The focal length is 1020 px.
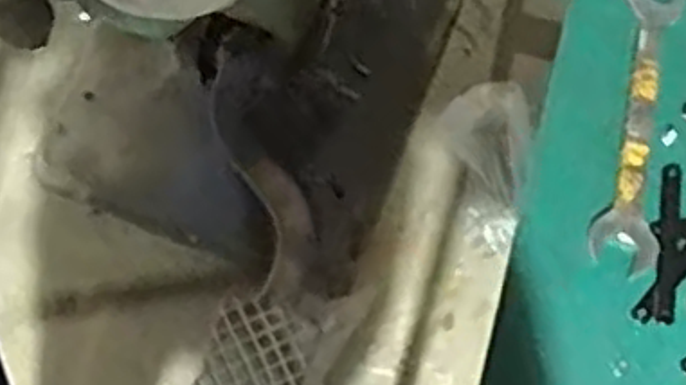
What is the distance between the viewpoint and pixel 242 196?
145.4cm

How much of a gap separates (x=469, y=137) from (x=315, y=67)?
27.7cm

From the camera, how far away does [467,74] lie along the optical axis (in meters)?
1.578

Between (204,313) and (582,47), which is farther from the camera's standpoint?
(204,313)

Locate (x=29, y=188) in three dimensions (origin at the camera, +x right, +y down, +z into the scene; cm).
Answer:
(-47.8, -0.7, 153.9)

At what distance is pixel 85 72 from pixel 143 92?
92 millimetres

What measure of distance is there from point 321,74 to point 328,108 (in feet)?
0.163

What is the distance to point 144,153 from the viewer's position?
4.803ft

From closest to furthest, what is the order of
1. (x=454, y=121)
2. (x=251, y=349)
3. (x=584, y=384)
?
1. (x=584, y=384)
2. (x=251, y=349)
3. (x=454, y=121)

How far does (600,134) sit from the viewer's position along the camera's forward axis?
0.678m

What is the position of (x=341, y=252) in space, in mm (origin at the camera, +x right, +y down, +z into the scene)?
(-3, 88, 1504)

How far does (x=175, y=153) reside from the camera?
1460mm

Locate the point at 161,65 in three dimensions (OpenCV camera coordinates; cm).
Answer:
(-25.4, -17.7, 141.5)

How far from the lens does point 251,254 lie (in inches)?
57.44

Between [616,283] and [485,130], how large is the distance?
0.838 meters

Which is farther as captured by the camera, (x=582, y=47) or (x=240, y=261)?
(x=240, y=261)

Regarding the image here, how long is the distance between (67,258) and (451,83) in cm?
63.8

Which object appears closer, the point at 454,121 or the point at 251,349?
the point at 251,349

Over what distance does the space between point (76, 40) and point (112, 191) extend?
0.242 meters

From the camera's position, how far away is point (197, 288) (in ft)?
4.866

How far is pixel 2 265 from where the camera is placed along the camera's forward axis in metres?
1.527

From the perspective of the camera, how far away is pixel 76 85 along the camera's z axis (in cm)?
145.0

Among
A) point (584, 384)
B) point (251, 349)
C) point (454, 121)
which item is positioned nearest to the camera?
point (584, 384)
